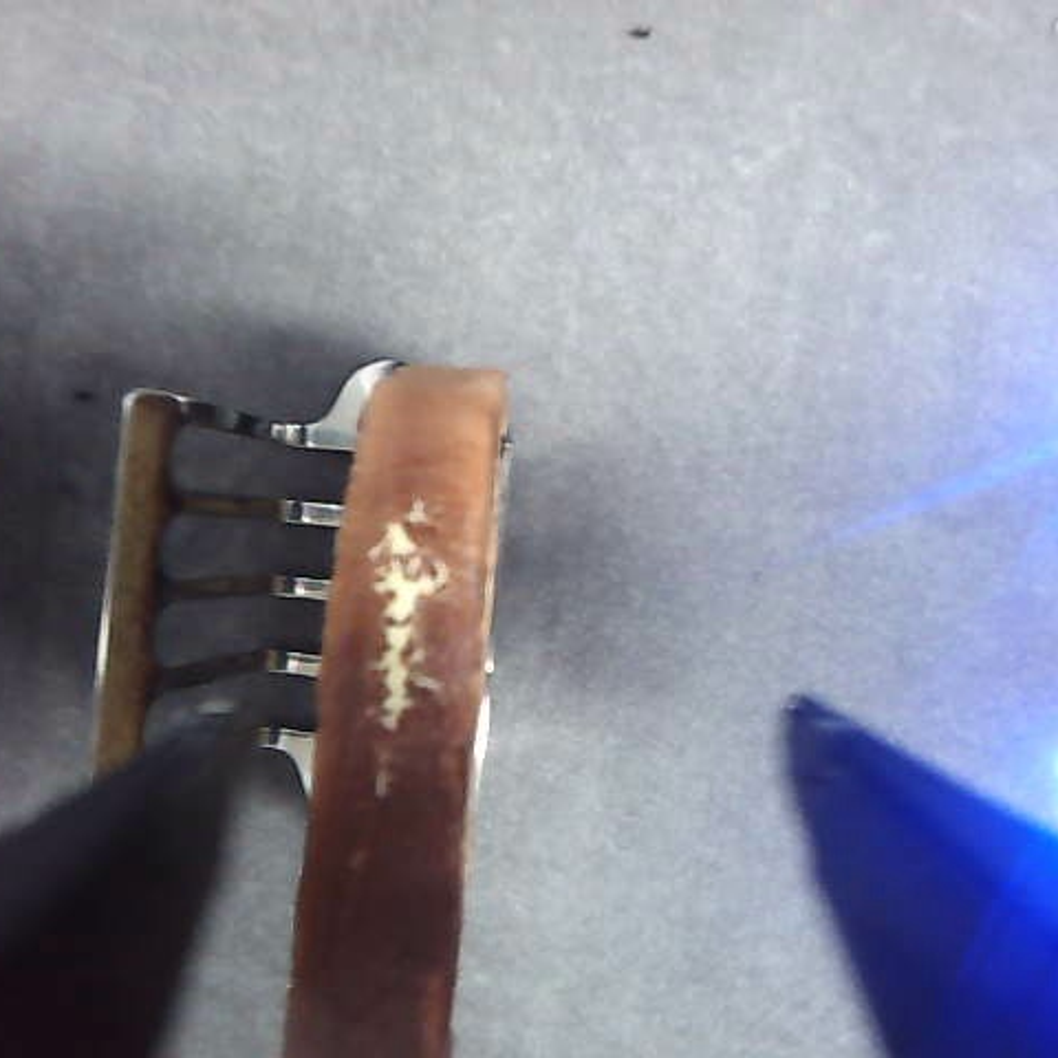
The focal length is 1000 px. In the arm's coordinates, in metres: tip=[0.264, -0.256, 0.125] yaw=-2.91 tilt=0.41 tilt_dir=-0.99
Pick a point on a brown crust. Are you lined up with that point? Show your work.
Brown crust: pixel (400, 706)
Where the gripper would land: (513, 732)
Offset right in the picture ≈ -0.008 m
Offset up in the picture ≈ 0.007 m
Picture right, in the arm's axes = (cos(yaw), sin(yaw)) = (cos(-2.91), sin(-2.91)) = (-0.973, -0.230)
Picture up, in the arm's axes = (-sin(yaw), cos(yaw)) = (0.230, -0.973)
Move = offset right * picture right + offset up * picture up = -0.008 * (-0.973, -0.230) + 0.007 * (0.230, -0.973) = (0.009, -0.005) m
Goal = tip + move = (0.264, -0.256) + (0.009, -0.005) = (0.273, -0.261) m
Distance to move = sqrt(0.009^2 + (-0.005)^2) = 0.010 m
Lined up (within 0.02 m)? 0.010 < 0.02, so yes
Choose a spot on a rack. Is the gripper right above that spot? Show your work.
Rack: pixel (133, 565)
Where the gripper would land: (513, 732)
Offset right in the picture ≈ -0.100 m
Offset up in the picture ≈ 0.023 m
Picture right, in the arm's axes = (cos(yaw), sin(yaw)) = (cos(-2.91), sin(-2.91)) = (-0.973, -0.230)
Picture up, in the arm's axes = (-sin(yaw), cos(yaw)) = (0.230, -0.973)
Move = offset right * picture right + offset up * picture up = -0.100 * (-0.973, -0.230) + 0.023 * (0.230, -0.973) = (0.103, 0.001) m
Goal = tip + move = (0.264, -0.256) + (0.103, 0.001) = (0.367, -0.255) m
Distance to move = sqrt(0.103^2 + 0.001^2) = 0.103 m
Lined up (within 0.02 m)? 0.103 >= 0.02, so no
